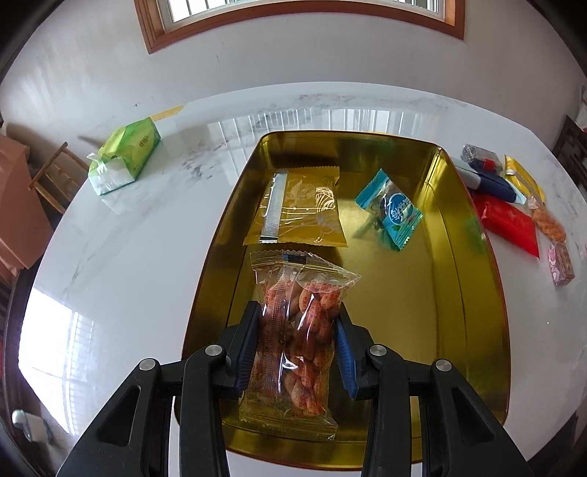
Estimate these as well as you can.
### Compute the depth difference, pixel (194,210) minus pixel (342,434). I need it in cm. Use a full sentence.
From the viewpoint, pixel (194,210) is farther than pixel (342,434) by approximately 11.7 cm.

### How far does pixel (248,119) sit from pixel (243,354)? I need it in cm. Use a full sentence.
The distance separating pixel (243,354) and pixel (248,119) is roughly 36.2 cm.

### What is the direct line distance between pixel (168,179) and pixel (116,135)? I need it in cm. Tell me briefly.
Straight-line distance, pixel (168,179) to pixel (116,135): 15.7 cm.

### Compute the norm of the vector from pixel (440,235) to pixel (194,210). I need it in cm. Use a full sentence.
Taking depth into account, pixel (440,235) and pixel (194,210) are 24.1 cm apart.

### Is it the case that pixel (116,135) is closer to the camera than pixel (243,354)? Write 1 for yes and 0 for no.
0

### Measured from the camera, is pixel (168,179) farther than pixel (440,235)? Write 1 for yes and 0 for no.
1

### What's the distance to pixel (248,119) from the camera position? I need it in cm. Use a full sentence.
Measured from the camera, pixel (248,119) is 32.7 cm away.

